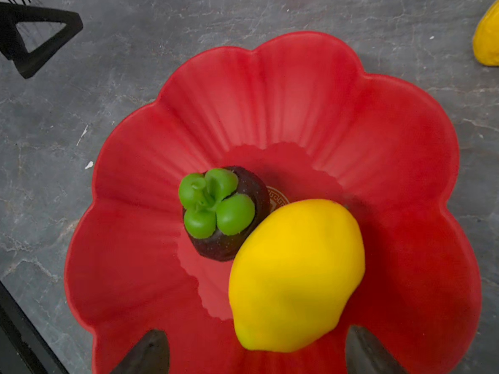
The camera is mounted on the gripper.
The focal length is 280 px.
[request] Would driving the gripper straight ahead miss the lemon located at (292,275) by a margin greater than 1 centimetre?
[A] Yes
[B] No
[reply] [A]
[request] To narrow the gripper's gap from the dark fruit located at (223,214), is a move to the left or to the right needed?
[A] right
[B] left
[reply] [B]
[request] For reaching the dark fruit located at (223,214), does the lemon located at (292,275) go up or down in the picture?
[A] down
[B] up
[reply] [B]
